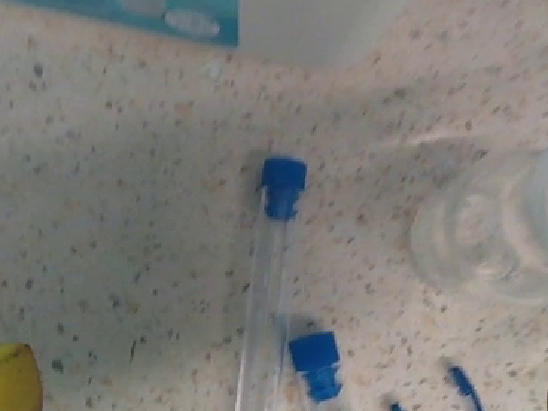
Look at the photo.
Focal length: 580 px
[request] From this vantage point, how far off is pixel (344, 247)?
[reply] The camera sees pixel (344, 247) at a depth of 0.209 metres.
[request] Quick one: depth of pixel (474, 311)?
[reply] The camera sees pixel (474, 311) at a depth of 0.208 metres.
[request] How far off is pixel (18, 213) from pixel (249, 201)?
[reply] Straight-line distance, pixel (249, 201) to pixel (18, 213): 0.080 metres.
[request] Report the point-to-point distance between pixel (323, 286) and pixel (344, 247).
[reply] As the crow flies, pixel (323, 286) to pixel (344, 247) is 0.016 metres.
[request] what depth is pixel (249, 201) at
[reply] The estimated depth of pixel (249, 201) from the camera is 0.209 metres.
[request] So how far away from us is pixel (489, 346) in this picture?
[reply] By my estimate, pixel (489, 346) is 0.207 metres from the camera.
